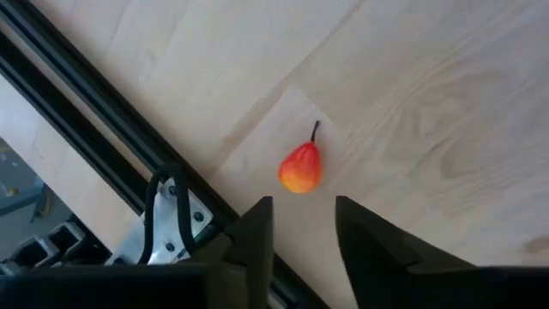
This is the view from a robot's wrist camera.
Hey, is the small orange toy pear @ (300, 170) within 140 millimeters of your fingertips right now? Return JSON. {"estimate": true}
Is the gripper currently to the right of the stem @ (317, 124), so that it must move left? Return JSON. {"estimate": false}
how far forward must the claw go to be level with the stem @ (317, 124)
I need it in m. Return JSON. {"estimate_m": 0.088}
